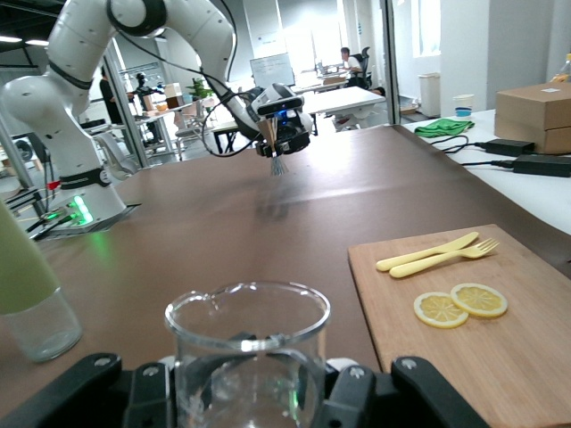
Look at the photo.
- lens-to-point [366, 156] distance: 112 cm.
- point [294, 250] distance from lens: 63 cm.
- point [498, 330] to point [366, 156] straight line: 83 cm.
- point [498, 330] z distance from camera: 35 cm.
- depth at point [369, 196]: 80 cm.
- depth of point [289, 257]: 61 cm.
- point [510, 160] distance to camera: 87 cm.
